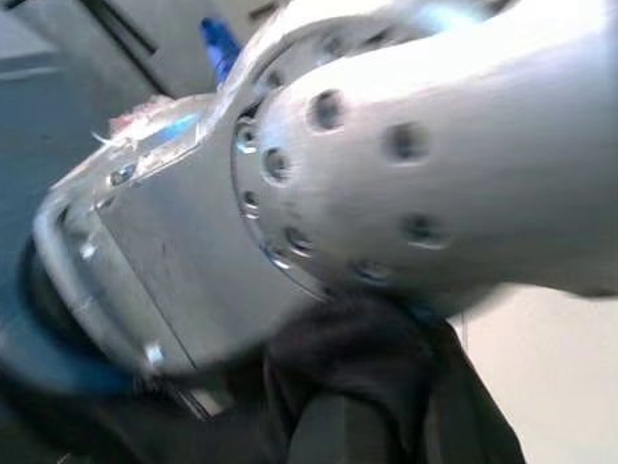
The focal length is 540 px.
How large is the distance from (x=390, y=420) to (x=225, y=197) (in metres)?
0.049

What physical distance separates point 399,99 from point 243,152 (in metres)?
0.032

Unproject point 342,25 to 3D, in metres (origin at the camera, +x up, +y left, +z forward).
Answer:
(0.030, -0.005, 0.079)

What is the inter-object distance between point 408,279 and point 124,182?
0.057m

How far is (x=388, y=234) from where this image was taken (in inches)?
3.07

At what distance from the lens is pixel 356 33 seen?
0.078m

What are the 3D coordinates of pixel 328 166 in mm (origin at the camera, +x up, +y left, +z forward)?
(9, -3, 79)

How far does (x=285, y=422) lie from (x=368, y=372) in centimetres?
1.6

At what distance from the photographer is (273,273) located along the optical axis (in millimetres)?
97

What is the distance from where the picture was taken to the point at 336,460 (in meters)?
0.063

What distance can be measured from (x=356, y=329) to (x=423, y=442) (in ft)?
0.056

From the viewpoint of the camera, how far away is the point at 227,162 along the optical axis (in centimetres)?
9.4

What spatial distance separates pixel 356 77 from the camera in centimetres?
7.5

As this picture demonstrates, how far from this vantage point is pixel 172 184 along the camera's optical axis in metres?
0.100

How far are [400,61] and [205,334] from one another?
0.066 meters

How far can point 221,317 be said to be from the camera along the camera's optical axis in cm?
10.6

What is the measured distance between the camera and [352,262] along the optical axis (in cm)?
8.6

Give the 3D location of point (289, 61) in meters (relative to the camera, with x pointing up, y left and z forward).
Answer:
(0.027, 0.003, 0.086)
